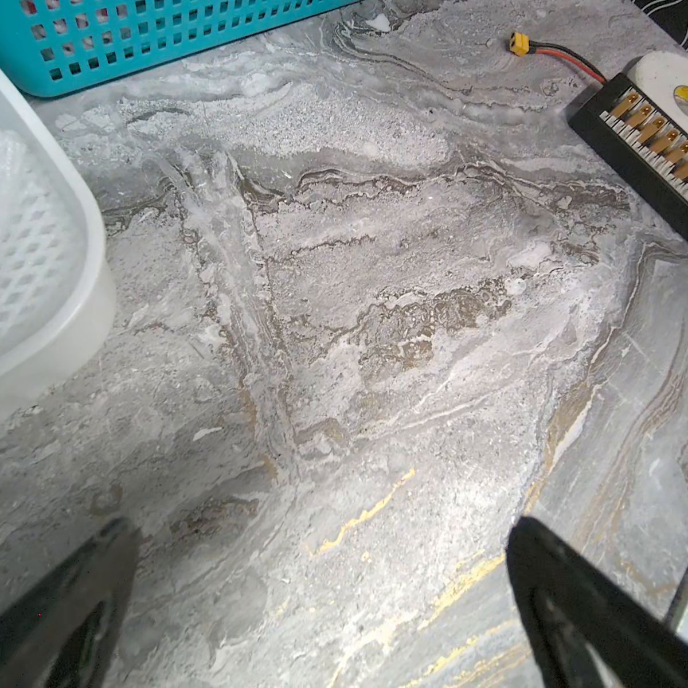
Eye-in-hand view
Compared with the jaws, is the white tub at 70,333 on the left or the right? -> left
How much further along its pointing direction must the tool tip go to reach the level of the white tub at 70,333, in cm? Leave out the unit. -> 6.8
